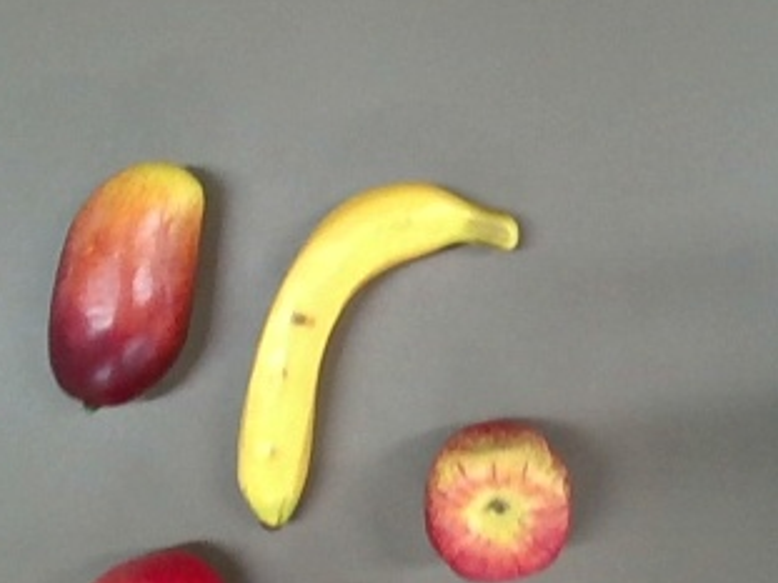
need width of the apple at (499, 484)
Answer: 0.063 m
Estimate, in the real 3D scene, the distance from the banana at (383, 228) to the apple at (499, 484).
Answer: 0.130 m
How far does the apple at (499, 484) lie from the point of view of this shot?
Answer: 0.428 m
